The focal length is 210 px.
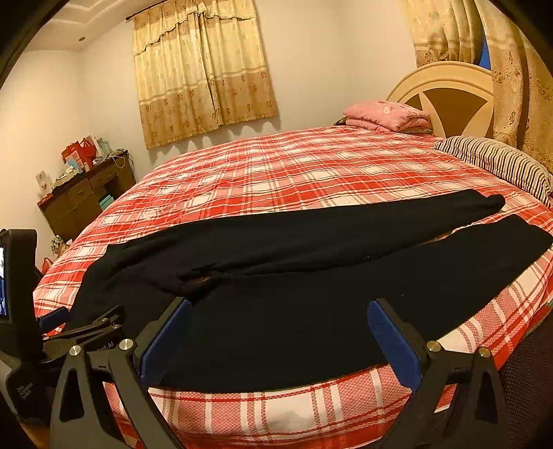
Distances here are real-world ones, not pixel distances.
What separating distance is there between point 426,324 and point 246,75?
2427 mm

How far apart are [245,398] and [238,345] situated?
0.195ft

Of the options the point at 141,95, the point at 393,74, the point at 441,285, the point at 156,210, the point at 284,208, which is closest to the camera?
the point at 441,285

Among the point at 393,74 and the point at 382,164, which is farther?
the point at 393,74

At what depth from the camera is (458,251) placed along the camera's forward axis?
23.9 centimetres

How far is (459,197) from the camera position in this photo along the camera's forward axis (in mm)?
347

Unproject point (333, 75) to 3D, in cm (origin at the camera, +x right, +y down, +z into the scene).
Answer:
(60.5, -182.1, 181.1)

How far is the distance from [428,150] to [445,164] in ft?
0.679

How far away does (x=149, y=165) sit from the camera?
2115mm

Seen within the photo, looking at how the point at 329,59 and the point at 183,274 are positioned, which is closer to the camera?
the point at 183,274

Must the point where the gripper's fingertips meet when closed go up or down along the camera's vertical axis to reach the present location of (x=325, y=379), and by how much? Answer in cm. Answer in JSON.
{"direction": "down", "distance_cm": 9.1}

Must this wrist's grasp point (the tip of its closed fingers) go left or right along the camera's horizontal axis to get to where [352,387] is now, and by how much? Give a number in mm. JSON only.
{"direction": "right", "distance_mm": 64}

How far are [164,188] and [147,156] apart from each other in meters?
1.966

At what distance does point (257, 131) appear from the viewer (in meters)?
2.142

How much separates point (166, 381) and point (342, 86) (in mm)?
2683

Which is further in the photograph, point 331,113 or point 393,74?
point 331,113

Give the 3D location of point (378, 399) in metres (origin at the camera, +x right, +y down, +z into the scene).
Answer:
(0.087, 0.142, 0.129)

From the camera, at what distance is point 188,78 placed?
1628 mm

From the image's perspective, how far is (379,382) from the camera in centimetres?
14.2

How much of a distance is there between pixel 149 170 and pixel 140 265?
95.68 inches

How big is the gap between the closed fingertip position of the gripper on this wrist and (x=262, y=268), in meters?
0.157

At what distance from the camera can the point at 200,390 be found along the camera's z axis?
15.5 centimetres

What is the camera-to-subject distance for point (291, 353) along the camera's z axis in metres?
0.184

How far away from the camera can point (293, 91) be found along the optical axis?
6.259 ft

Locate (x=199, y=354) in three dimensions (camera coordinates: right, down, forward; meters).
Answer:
(-0.084, 0.124, 0.189)

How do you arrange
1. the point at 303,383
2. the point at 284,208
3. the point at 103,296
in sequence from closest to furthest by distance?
the point at 303,383, the point at 103,296, the point at 284,208

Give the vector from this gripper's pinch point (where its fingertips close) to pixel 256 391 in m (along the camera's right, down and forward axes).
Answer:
(-0.021, 0.104, 0.026)
